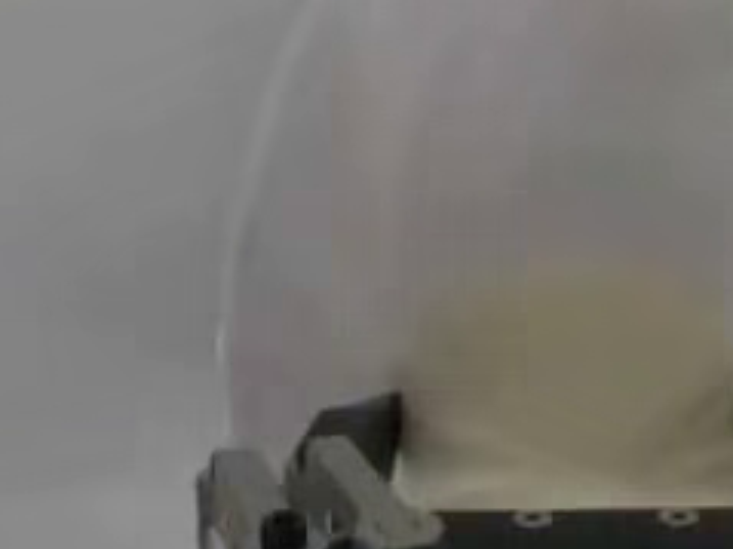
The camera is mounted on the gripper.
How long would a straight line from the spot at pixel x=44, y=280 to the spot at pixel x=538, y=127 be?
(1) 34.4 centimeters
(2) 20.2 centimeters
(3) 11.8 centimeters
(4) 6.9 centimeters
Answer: (3)
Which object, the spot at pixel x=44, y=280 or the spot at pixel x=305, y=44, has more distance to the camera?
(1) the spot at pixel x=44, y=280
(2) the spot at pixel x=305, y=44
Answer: (1)
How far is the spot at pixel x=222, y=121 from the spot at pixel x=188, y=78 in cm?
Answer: 1.2 centimeters.
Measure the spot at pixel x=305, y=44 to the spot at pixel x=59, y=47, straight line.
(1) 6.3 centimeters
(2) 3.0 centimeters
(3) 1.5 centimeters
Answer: (1)
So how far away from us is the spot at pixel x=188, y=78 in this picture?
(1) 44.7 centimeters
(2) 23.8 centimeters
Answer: (2)
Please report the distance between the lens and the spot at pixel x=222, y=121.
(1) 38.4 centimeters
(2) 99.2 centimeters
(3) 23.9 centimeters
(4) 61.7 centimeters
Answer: (3)
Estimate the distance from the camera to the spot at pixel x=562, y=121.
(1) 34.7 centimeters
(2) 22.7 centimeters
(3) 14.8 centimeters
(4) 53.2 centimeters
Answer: (2)
